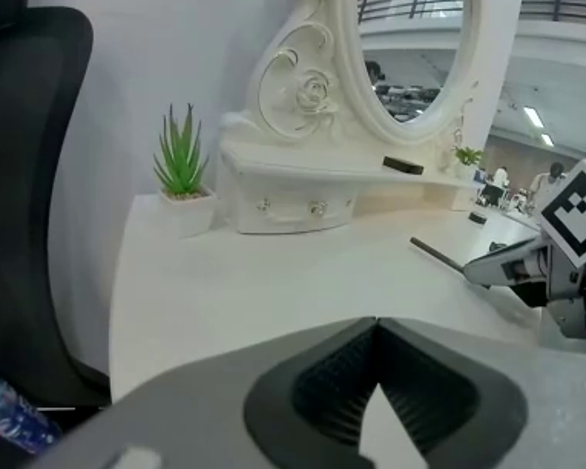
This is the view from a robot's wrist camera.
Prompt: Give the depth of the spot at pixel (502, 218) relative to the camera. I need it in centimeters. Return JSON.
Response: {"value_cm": 56.4}

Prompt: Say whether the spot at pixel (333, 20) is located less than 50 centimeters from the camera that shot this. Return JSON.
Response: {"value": true}

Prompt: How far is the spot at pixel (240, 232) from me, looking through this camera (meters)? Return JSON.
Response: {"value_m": 0.289}

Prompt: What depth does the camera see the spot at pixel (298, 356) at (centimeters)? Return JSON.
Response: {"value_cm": 8.0}

